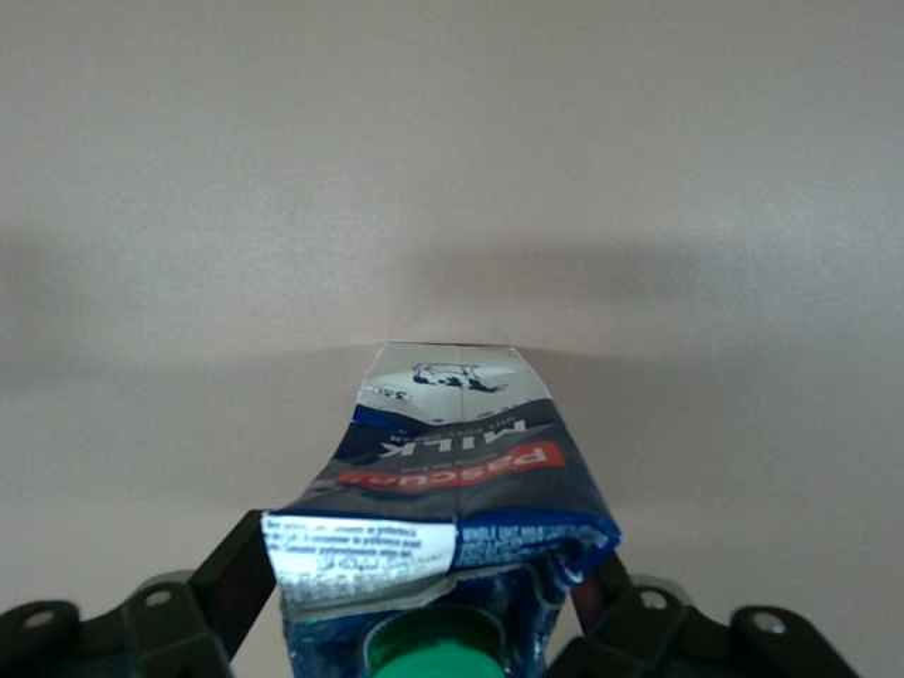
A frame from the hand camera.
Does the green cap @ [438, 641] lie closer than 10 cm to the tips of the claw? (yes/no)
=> yes
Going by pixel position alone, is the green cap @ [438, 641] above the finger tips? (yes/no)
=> no
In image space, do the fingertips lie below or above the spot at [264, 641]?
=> above
